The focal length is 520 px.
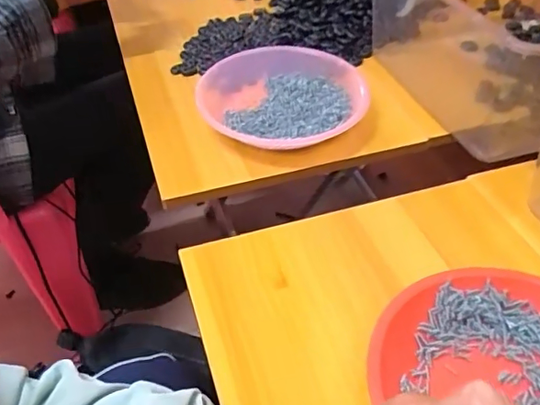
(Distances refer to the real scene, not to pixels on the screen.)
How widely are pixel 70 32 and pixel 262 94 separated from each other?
44.8 centimetres

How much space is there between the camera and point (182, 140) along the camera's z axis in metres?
0.69

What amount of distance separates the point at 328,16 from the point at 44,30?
396 millimetres

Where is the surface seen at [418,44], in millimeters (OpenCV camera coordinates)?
(199, -217, 729)

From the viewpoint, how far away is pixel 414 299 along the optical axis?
40.6 cm

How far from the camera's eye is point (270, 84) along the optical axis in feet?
2.13

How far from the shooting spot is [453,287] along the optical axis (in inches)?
16.34

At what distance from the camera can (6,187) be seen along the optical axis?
0.69 metres

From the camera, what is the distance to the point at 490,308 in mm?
412

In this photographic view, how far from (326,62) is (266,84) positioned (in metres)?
0.08

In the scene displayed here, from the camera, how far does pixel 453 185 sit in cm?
52.3

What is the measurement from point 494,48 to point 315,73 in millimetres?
256

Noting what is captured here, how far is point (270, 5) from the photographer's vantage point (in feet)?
2.71

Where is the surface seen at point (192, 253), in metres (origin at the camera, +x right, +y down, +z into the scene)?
(-0.074, 0.047, 0.471)

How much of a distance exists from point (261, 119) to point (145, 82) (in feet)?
0.67

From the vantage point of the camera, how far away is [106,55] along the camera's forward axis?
35.99 inches

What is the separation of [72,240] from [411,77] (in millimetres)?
544

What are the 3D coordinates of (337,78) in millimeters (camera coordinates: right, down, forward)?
(78, -151, 637)
